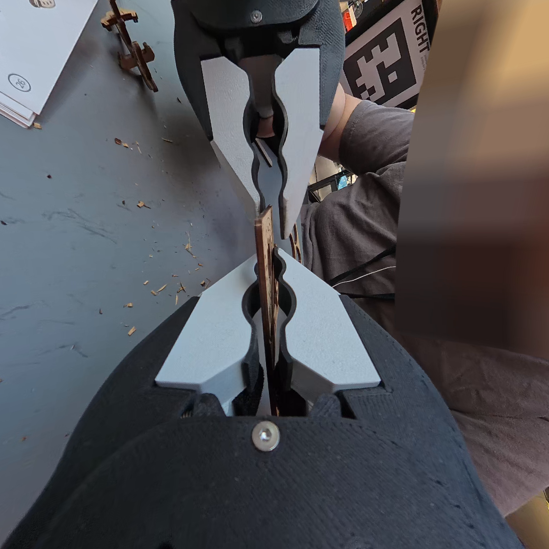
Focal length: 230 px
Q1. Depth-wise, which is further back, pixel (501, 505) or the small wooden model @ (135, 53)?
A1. pixel (501, 505)

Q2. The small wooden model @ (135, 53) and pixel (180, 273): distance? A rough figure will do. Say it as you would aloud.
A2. one hundred twenty-five millimetres

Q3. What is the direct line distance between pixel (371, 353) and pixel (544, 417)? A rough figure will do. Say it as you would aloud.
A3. three hundred two millimetres

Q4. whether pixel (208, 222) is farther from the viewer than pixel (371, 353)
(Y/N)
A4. Y

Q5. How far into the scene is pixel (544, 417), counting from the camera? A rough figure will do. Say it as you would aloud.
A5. two hundred thirty millimetres

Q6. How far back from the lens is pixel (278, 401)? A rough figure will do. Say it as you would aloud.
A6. one hundred six millimetres

